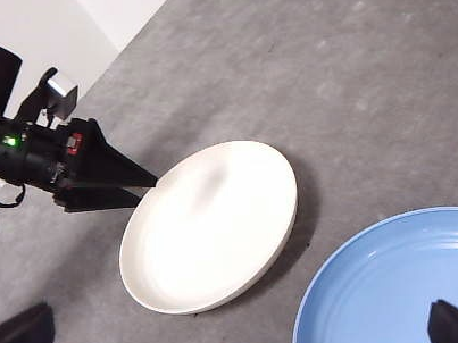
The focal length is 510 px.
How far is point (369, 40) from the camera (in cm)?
58.5
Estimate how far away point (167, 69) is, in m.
0.78
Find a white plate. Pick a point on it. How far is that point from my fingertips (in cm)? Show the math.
Where the fingertips would meet: at (245, 317), depth ≈ 12.3 cm
White plate: at (205, 233), depth ≈ 51.4 cm
Forward = object depth − fingertip depth = 51.4 − 12.3 = 39.1 cm
Right of the fingertips ≈ -3.7 cm
Down from the fingertips ≈ 0.9 cm
Total distance = √(forward² + right² + down²) = √(39.1² + (-3.7)² + 0.9²) = 39.3 cm
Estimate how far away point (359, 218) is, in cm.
44.3
